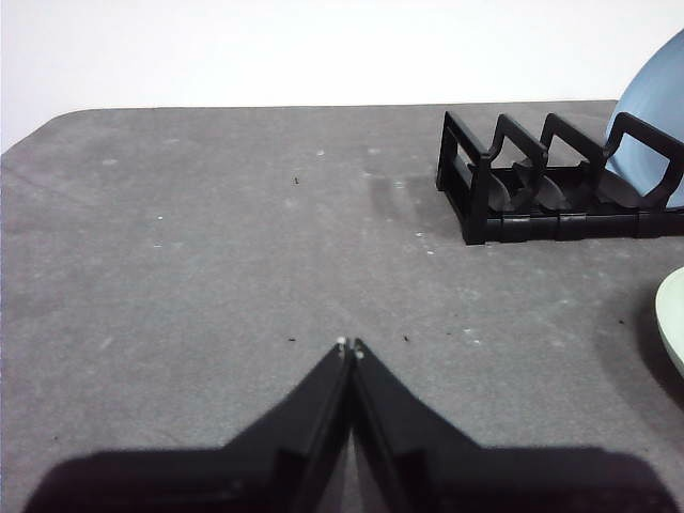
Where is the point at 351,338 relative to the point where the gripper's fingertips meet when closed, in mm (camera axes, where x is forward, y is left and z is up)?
(177, -1, -25)

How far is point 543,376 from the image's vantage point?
0.285m

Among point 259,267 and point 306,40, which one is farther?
point 306,40

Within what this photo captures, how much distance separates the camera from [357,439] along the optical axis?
10.9cm

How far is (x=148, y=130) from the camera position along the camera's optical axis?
2.118ft

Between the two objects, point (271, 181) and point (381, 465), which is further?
point (271, 181)

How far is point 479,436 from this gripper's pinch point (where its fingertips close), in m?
0.150

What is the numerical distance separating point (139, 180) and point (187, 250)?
163mm

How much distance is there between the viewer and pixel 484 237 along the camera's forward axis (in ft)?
1.351

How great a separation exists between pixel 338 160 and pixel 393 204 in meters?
0.124

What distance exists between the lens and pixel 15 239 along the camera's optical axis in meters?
0.407

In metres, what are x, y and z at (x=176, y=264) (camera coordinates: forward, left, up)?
(0.380, 0.135, -0.006)

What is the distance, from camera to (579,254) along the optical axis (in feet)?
1.298

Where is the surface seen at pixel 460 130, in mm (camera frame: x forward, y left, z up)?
(428, -97, 111)

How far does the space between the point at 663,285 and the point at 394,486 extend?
303mm

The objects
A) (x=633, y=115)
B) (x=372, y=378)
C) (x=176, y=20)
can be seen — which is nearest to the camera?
(x=372, y=378)

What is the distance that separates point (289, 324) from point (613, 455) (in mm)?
274

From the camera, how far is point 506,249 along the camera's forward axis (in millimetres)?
404

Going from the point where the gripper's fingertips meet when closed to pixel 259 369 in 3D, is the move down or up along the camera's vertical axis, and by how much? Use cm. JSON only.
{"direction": "down", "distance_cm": 3.9}

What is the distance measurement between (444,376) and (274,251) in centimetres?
17.9

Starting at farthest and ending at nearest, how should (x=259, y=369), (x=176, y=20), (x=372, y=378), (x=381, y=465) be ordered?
(x=176, y=20) → (x=259, y=369) → (x=372, y=378) → (x=381, y=465)

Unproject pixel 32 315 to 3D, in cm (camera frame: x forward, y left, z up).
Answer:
(32.5, 21.2, -3.9)

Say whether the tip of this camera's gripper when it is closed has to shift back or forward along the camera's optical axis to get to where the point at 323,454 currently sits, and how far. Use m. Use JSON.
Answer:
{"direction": "back", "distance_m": 0.046}

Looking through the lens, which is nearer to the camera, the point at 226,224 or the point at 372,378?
the point at 372,378

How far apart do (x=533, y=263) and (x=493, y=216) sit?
0.171 feet

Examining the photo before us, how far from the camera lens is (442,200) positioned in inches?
18.90

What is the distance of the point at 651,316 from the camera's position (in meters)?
0.332
